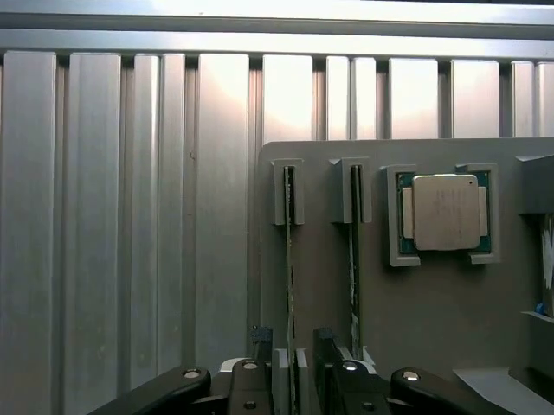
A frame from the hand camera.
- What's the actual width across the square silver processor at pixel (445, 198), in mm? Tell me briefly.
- Maybe 38 mm.
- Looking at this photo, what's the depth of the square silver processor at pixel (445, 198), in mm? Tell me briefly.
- 191 mm from the camera.
